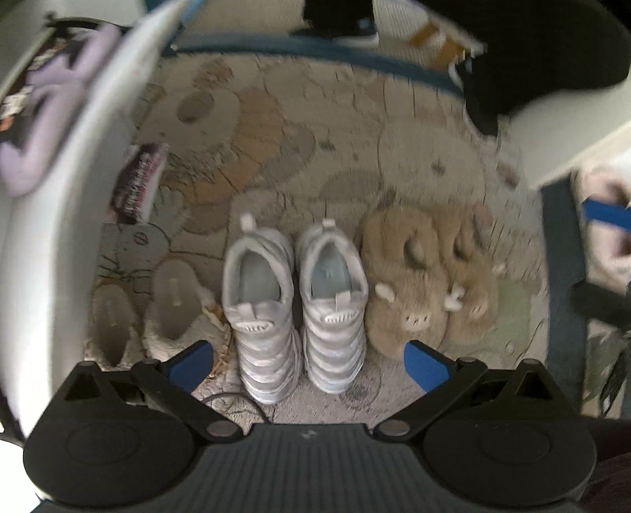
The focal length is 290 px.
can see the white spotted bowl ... No
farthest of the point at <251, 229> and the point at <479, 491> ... point at <251, 229>
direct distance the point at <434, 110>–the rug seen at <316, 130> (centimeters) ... 27
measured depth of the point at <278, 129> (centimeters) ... 48
